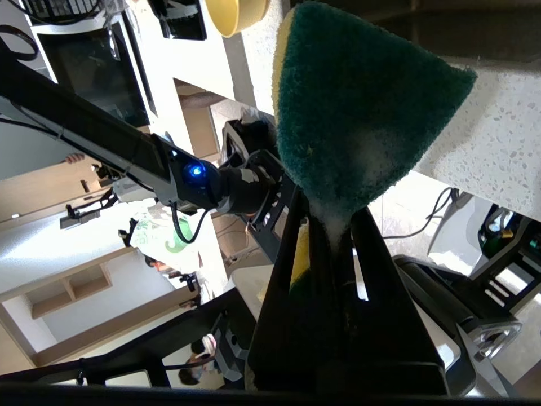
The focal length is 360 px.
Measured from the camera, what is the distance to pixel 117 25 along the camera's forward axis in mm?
1216

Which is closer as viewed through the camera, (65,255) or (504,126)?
(504,126)

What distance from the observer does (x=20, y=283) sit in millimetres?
3034

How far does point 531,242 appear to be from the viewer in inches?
34.53

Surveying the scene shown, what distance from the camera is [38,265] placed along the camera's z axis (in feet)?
10.09

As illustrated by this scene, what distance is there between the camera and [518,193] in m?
0.25

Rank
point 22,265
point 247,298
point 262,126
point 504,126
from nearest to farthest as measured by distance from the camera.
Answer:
point 504,126
point 247,298
point 262,126
point 22,265

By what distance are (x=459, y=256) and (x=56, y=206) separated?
10.873 ft

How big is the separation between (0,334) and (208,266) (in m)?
2.49

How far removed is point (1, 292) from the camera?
9.785 feet

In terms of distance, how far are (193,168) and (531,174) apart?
1.510 ft

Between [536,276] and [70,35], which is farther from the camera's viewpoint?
[70,35]

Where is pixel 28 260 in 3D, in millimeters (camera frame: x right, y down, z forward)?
(-1957, 464, 3034)

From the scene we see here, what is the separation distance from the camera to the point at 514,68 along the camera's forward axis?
0.23m

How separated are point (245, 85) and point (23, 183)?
323.2cm

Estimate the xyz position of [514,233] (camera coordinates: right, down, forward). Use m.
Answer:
(0.669, 0.084, 0.950)

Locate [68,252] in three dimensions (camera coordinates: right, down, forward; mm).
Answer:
(-1714, 424, 3172)

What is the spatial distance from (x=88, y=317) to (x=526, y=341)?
203.61 inches

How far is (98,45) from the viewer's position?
4.046 feet

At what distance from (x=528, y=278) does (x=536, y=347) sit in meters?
0.38

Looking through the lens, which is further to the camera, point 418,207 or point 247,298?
point 418,207

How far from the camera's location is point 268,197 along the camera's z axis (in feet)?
2.23

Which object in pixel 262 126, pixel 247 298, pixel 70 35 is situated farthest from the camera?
pixel 262 126
